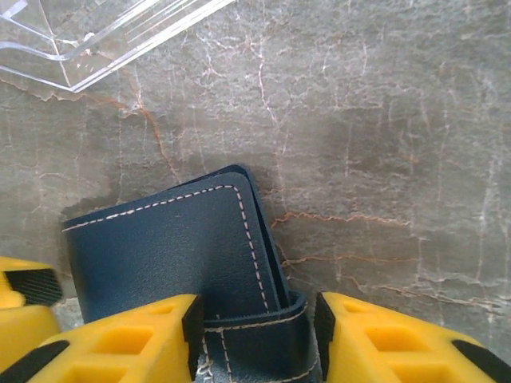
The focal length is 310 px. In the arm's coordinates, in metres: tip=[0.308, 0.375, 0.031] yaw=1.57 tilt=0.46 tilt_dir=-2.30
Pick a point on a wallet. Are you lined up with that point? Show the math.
Wallet: pixel (196, 237)
Going straight down, the gripper lands at: (259, 306)
Error right in the picture ~ -0.019 m
Error up in the picture ~ 0.021 m
Picture right, in the arm's axes = (cos(yaw), sin(yaw)) = (cos(1.57), sin(1.57)) = (0.001, 1.000)
Picture up, in the arm's axes = (-sin(yaw), cos(yaw)) = (-1.000, 0.001)
Move = error right * picture right + error up * picture up = -0.019 * (0.001, 1.000) + 0.021 * (-1.000, 0.001) = (-0.021, -0.019) m
New position = tip + move = (0.308, 0.375) + (-0.021, -0.019) = (0.287, 0.356) m
Distance to move = sqrt((-0.021)**2 + (-0.019)**2) = 0.028 m
Lined up (within 0.02 m)? 0.028 >= 0.02, so no
